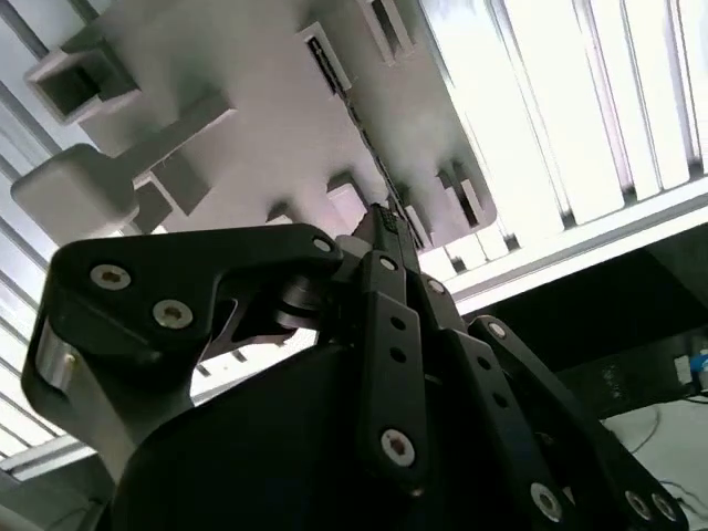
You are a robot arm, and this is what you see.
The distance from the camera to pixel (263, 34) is 23.7 centimeters.
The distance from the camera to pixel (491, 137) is 26.6 centimeters.
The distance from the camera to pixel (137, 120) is 26.4 centimeters.
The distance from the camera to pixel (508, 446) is 7.4 centimeters.
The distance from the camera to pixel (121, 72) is 24.7 centimeters.
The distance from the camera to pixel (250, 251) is 10.0 centimeters.
